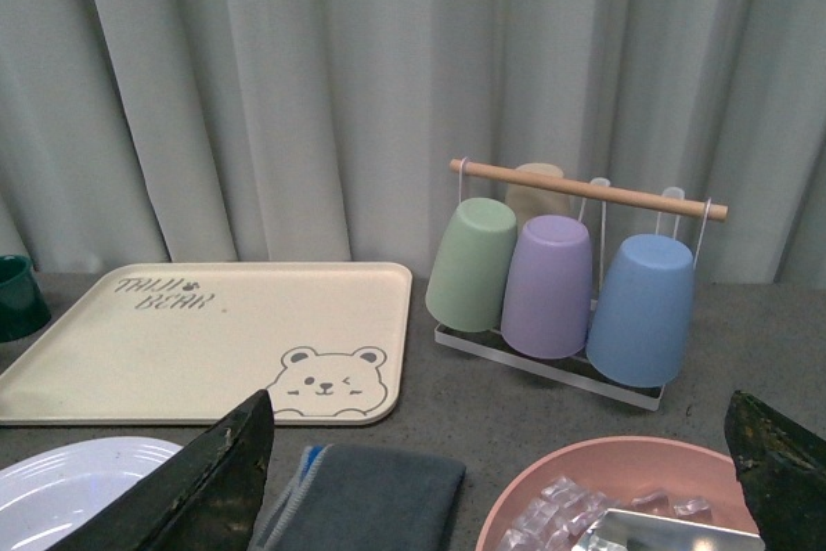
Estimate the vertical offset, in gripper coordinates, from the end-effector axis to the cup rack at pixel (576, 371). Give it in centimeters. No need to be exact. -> down 26 cm
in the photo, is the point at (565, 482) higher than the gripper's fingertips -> no
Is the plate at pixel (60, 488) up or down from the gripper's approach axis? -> down
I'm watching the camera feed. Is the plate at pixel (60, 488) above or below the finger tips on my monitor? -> below
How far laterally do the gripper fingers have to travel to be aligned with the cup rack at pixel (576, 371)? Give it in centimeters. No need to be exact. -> right 11 cm
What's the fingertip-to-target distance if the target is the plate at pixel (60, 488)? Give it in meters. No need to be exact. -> 0.43 m
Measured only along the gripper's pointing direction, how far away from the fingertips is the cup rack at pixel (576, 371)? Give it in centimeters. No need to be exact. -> 32 cm
